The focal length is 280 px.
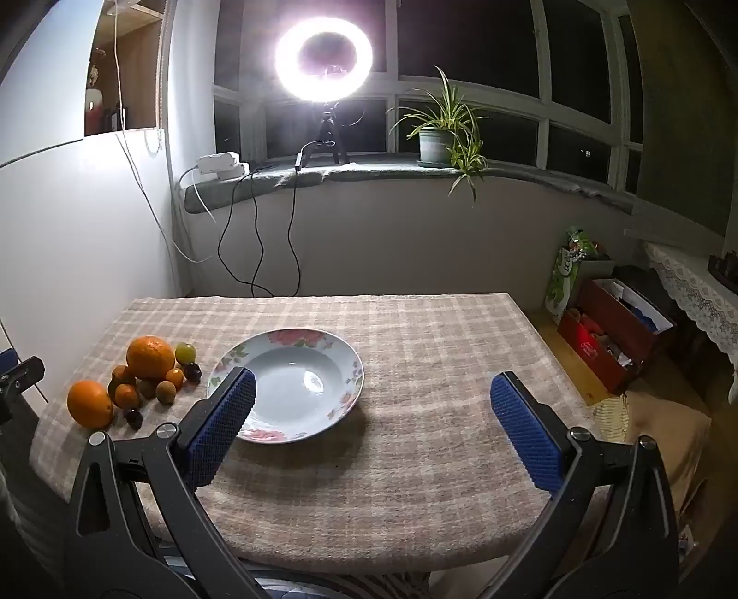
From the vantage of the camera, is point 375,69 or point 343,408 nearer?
point 343,408

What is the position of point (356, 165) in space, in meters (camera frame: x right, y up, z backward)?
(-0.040, 0.340, -0.715)

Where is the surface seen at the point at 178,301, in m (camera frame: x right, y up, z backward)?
(-0.395, -0.021, -0.485)

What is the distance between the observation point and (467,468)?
0.22 meters

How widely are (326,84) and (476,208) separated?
21.74 inches

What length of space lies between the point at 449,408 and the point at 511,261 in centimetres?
64.9

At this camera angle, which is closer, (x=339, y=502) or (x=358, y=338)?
(x=339, y=502)

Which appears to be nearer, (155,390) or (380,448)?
(380,448)

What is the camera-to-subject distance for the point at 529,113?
1.18 meters

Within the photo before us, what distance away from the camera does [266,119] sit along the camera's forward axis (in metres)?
1.23

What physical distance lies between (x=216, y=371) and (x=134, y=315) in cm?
34.0

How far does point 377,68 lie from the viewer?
109.6 cm

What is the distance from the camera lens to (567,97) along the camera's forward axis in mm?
1101

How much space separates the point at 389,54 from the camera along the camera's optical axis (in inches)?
41.18

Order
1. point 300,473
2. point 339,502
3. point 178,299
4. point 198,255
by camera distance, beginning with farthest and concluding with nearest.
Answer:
point 198,255
point 178,299
point 300,473
point 339,502

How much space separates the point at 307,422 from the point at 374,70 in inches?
58.93

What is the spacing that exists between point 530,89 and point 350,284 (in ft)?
5.03

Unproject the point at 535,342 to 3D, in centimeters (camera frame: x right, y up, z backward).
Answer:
(24.6, -7.7, -37.2)

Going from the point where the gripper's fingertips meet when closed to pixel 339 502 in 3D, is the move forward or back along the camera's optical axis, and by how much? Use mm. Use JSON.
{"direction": "forward", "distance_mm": 64}

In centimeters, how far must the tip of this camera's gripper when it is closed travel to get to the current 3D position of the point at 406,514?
16.2

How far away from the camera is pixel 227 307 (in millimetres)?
468

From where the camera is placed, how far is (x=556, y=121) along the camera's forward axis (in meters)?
1.18

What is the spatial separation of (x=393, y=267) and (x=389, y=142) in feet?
2.82

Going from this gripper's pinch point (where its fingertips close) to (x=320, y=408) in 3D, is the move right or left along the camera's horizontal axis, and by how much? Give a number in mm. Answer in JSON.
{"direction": "left", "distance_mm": 55}

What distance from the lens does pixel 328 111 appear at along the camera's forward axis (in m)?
0.70

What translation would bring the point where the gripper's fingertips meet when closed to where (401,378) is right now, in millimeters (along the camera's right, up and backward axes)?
(36, -69, -203)

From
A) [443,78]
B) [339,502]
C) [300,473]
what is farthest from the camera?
[443,78]
